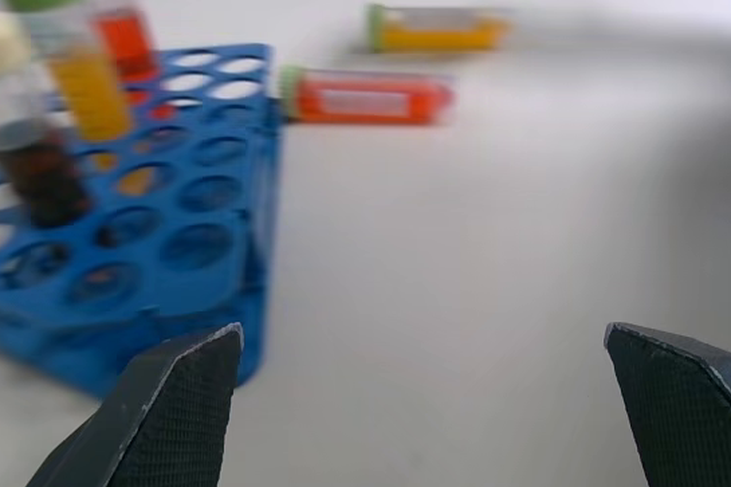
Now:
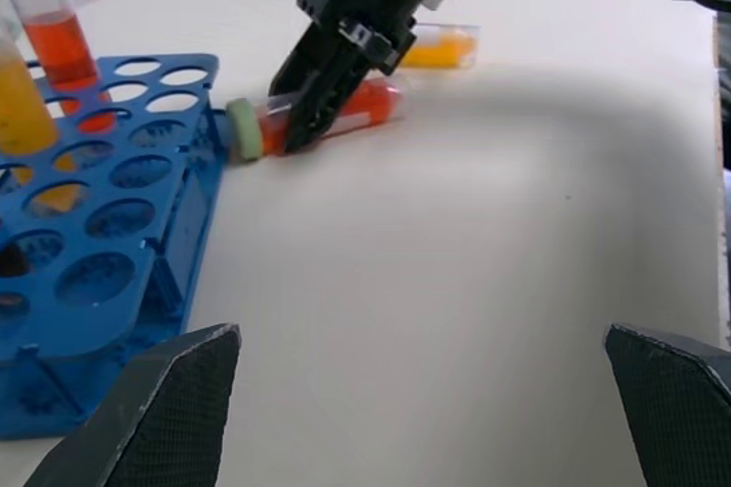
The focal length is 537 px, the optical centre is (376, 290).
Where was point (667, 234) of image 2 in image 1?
[717, 195]
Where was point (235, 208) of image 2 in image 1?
[298, 187]
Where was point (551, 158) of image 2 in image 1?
[597, 130]
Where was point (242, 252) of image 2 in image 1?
[311, 227]
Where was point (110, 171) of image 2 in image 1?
[189, 152]
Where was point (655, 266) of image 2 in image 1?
[709, 225]
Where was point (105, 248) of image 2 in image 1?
[200, 220]
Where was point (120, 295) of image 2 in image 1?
[223, 260]
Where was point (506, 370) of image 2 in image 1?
[578, 322]
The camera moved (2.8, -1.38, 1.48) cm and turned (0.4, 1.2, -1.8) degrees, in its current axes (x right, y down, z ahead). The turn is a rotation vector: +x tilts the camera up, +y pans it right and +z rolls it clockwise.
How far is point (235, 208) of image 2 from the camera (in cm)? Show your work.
In image 1: (298, 187)
Lens distortion: small
Corrected for the turn = (298, 187) rotated by (-0.4, -1.2, 1.8) degrees = (290, 188)
Parallax in x = 290 − 235 = 55 px
Pixels from centre = 290 − 376 = -86 px
Depth = (focal length × move right − pixels from centre × move ahead) ÷ parallax = (537 × 2.8 − (-86) × 1.48) ÷ 55 = (1503.6 − (-127.28)) ÷ 55 = 1630.88 ÷ 55 = 29.7 cm
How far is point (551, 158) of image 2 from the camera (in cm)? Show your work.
In image 1: (597, 130)
Lens distortion: small
Corrected for the turn = (597, 130) rotated by (-0.4, -1.2, 1.8) degrees = (588, 142)
Parallax in x = 588 − 551 = 37 px
Pixels from centre = 588 − 376 = 212 px
Depth = (focal length × move right − pixels from centre × move ahead) ÷ parallax = (537 × 2.8 − 212 × 1.48) ÷ 37 = (1503.6 − 313.76) ÷ 37 = 1189.84 ÷ 37 = 32.2 cm
